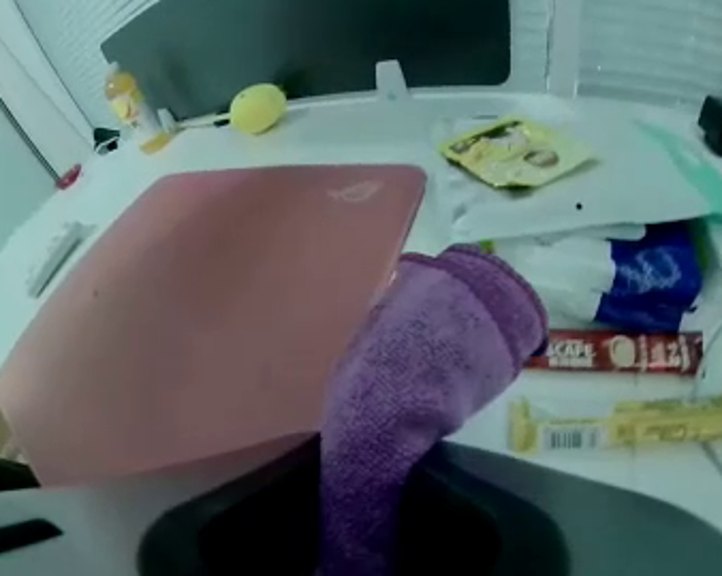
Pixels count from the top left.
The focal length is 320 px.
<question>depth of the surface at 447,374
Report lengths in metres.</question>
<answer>0.088</answer>
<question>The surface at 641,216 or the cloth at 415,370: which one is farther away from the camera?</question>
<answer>surface at 641,216</answer>
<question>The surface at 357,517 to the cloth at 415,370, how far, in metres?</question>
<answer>0.046</answer>
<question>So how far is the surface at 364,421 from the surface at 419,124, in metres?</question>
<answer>0.366</answer>
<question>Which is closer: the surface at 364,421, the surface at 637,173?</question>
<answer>surface at 364,421</answer>
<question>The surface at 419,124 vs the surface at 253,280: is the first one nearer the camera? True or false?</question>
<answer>false</answer>
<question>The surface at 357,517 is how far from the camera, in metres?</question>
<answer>0.081</answer>
